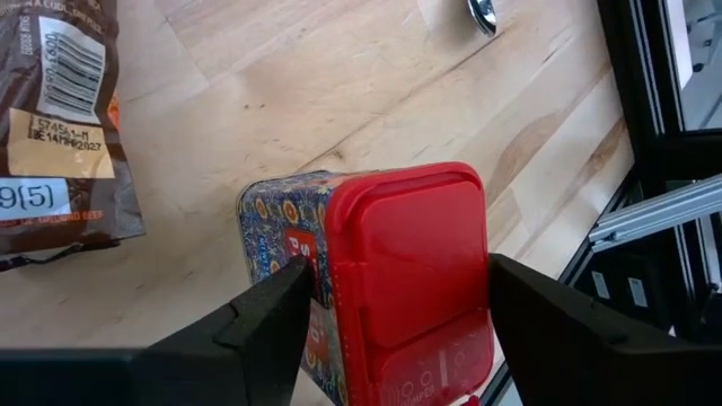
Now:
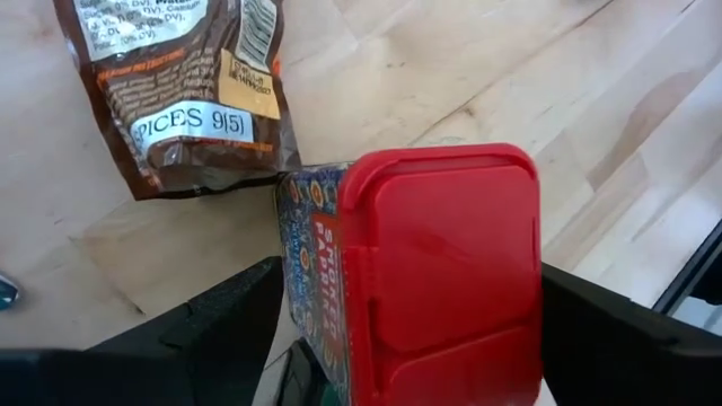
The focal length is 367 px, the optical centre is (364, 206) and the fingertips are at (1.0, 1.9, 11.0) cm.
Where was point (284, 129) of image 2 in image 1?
[121, 187]
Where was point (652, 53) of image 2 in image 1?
[521, 97]
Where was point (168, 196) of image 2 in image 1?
out of view
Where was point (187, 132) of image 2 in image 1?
out of view
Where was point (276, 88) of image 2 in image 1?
[110, 139]
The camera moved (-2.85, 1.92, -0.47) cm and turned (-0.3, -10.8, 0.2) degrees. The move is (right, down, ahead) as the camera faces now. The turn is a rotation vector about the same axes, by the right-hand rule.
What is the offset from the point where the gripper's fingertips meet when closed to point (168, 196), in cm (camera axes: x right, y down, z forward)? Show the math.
In image 1: out of view, so can't triangulate
Depth by eye ≈ 11.6 cm
Right of the camera = (x − centre x) × depth / focal length = (168 − 364) × 11.6 / 367 = -6.2 cm
Down from the camera = (y − centre y) × depth / focal length = (196 − 206) × 11.6 / 367 = -0.3 cm
Offset = (right, down, depth) − fingertips = (-6.2, -0.3, 11.6) − (1.0, 1.9, 11.0) = (-7.2, -2.2, 0.6) cm
Between the fingers? no
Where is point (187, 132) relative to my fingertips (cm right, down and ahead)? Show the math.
In image 1: out of view, so can't triangulate
Depth by eye ≈ 9.2 cm
Right of the camera = (x − centre x) × depth / focal length = (187 − 364) × 9.2 / 367 = -4.4 cm
Down from the camera = (y − centre y) × depth / focal length = (132 − 206) × 9.2 / 367 = -1.9 cm
Offset = (right, down, depth) − fingertips = (-4.4, -1.9, 9.2) − (1.0, 1.9, 11.0) = (-5.4, -3.8, -1.8) cm
Between the fingers? no
